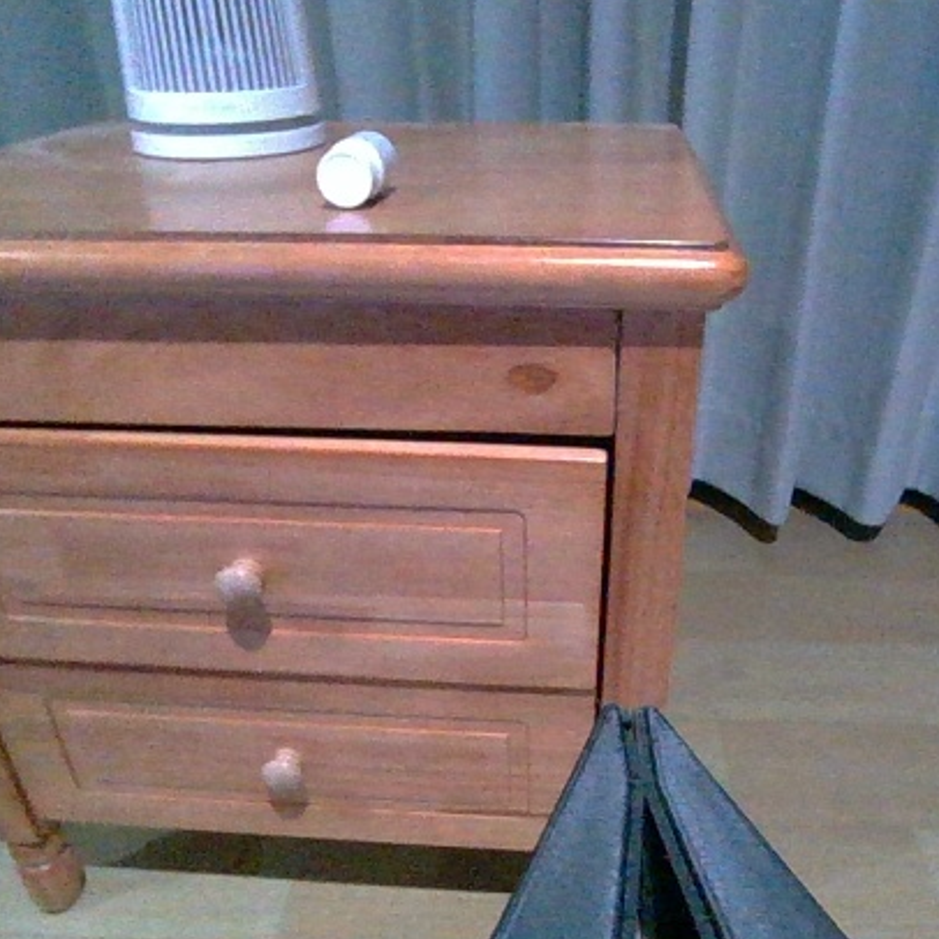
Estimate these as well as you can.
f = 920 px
1. Determine whether the drawer at column 401, row 558 is positioned to the right of the gripper in the frame. Return a boolean.
false
2. How far away from the viewer does the drawer at column 401, row 558 sit in mm?
487
